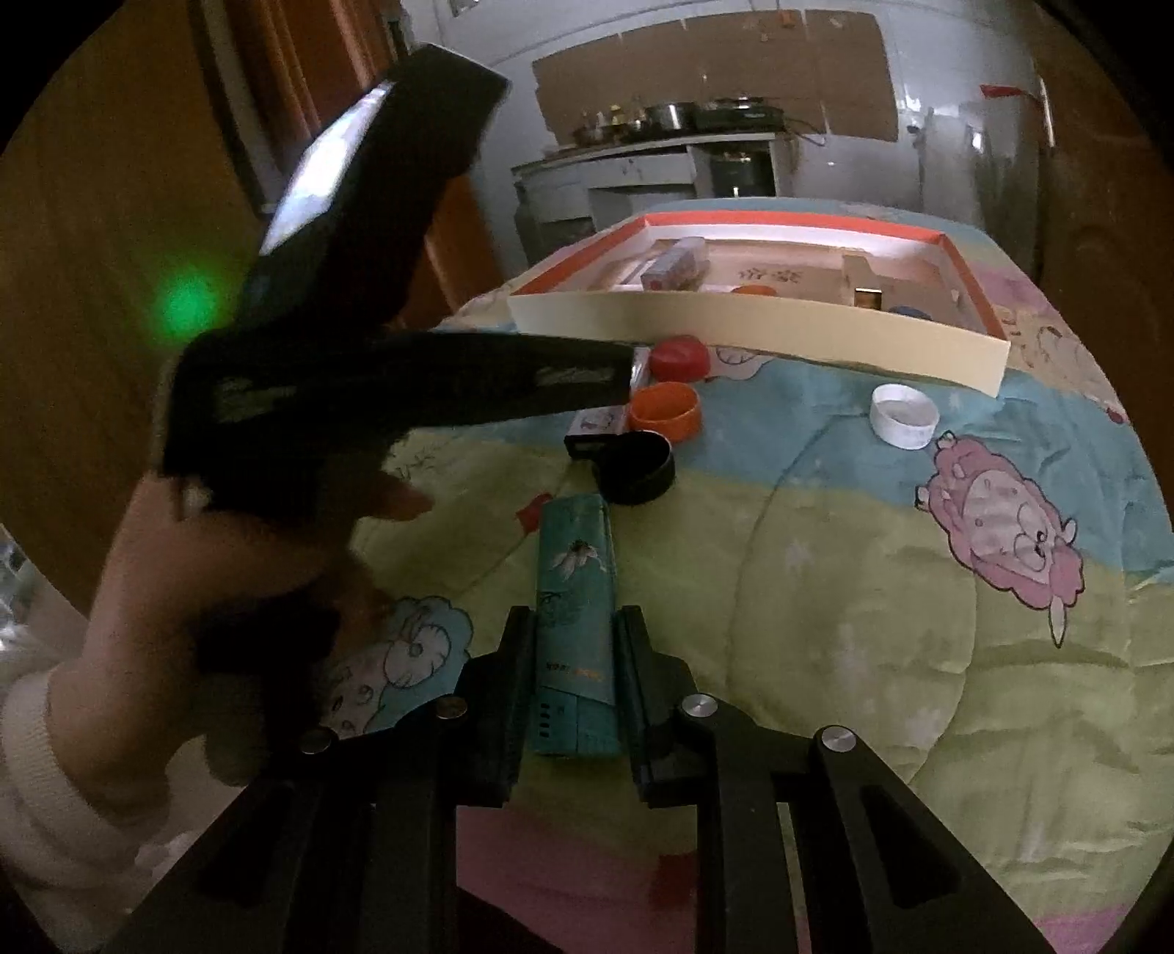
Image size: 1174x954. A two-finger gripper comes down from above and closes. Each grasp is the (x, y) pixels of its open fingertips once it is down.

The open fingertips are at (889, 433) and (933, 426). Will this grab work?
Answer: No

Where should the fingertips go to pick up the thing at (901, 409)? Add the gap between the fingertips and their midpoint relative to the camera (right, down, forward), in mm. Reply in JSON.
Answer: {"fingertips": [[846, 403], [959, 439]], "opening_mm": 53, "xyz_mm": [133, -34, 149]}

